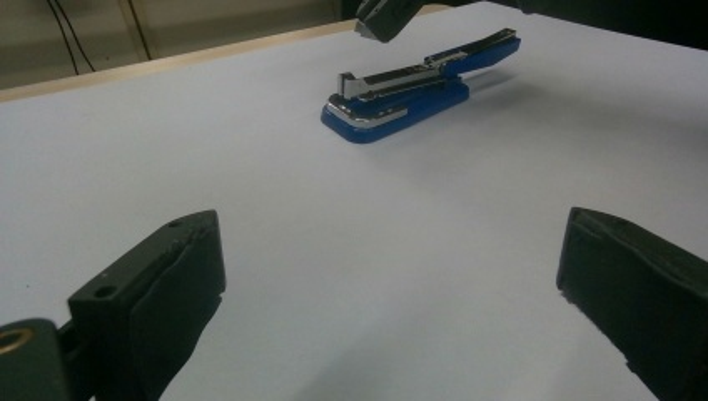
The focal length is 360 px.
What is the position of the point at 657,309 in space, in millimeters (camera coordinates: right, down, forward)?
(57, 21, 68)

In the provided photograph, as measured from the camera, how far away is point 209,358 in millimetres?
147

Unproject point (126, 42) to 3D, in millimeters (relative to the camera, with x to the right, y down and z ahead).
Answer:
(-790, -548, 1245)

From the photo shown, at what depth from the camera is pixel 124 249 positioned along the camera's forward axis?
18.8 cm

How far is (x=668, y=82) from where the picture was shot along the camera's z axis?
0.373 metres

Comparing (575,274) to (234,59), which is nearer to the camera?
(575,274)

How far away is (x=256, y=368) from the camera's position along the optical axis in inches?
5.69

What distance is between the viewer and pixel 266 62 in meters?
0.383

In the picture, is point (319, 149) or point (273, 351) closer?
point (273, 351)

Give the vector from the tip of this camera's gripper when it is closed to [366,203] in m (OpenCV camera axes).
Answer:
(-0.002, -0.006, 0.107)

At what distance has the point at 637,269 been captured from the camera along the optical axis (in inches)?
2.82

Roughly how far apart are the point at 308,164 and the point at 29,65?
1.323 m

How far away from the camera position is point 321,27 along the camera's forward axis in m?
0.552

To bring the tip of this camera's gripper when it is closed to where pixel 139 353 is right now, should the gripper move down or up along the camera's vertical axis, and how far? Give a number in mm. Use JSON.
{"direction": "down", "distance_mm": 18}

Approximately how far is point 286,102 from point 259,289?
19.4 cm

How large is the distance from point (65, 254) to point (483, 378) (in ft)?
0.684

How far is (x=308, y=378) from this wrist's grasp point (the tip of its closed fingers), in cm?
7.4

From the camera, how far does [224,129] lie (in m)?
0.281

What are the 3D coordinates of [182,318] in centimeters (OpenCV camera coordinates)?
(-3.4, 2.3, 7.1)

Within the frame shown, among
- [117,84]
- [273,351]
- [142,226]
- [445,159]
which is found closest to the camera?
[273,351]

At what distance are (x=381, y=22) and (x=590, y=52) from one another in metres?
0.328

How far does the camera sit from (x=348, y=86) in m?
0.260

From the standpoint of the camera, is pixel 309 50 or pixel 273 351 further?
pixel 309 50

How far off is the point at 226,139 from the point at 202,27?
4.521ft

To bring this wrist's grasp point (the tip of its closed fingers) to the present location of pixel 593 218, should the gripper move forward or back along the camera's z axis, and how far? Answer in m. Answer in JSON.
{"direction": "back", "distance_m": 0.029}

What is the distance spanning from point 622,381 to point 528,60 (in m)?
0.359

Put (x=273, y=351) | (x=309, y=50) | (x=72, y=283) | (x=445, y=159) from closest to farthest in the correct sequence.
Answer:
(x=273, y=351) < (x=72, y=283) < (x=445, y=159) < (x=309, y=50)
